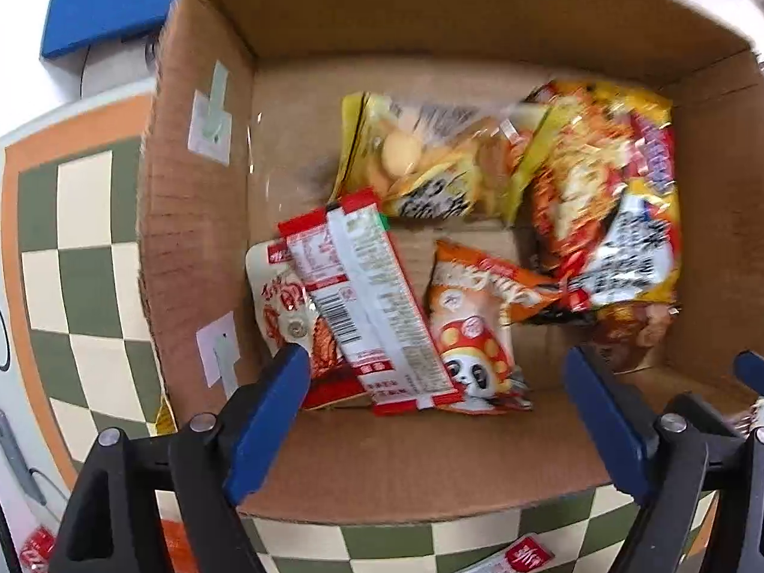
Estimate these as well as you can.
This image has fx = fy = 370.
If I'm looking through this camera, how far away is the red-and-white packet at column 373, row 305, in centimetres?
20.0 cm

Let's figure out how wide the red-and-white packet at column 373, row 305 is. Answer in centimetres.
5.1 cm

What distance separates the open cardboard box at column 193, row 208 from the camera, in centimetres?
14.4 cm

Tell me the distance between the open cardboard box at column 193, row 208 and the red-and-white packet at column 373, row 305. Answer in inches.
4.3 in

